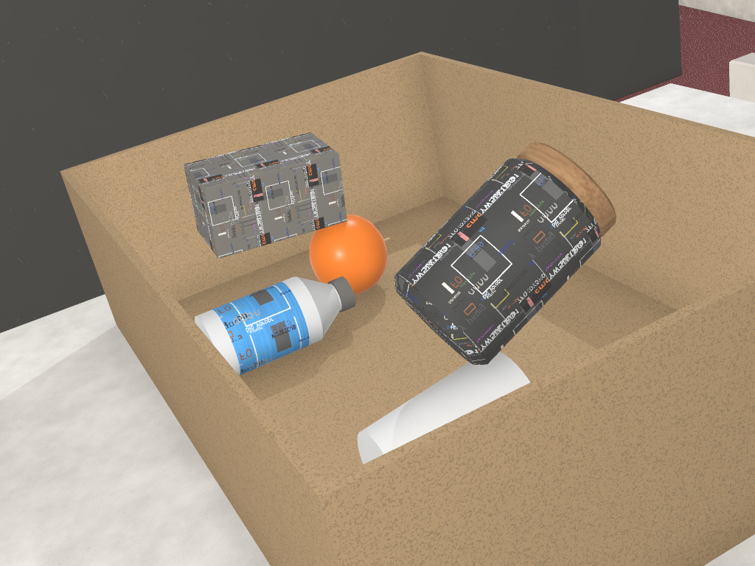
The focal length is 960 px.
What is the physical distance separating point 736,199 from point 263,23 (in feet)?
2.43

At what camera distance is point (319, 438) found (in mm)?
730

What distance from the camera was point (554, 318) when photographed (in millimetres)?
819

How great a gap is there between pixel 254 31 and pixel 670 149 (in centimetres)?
67.7

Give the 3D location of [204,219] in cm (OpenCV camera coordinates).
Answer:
(-15.5, -5.7, 85.8)

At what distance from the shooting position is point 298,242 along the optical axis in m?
1.04

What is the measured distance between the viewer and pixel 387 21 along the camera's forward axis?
1315 millimetres

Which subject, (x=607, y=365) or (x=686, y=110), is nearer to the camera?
(x=607, y=365)

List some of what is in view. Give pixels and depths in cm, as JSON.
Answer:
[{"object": "box", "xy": [266, 193], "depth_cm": 84.7}]

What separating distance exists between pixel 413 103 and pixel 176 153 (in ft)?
0.88

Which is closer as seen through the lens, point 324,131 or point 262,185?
point 262,185

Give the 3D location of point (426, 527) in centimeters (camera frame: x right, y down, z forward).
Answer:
(2.3, 11.3, 44.0)

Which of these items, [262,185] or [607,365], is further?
[262,185]

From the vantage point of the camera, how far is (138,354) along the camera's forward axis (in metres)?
0.89

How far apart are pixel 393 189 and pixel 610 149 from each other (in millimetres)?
327

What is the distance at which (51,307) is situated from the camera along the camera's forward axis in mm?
1242

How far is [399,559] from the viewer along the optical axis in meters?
0.44

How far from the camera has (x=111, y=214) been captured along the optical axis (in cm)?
93.1
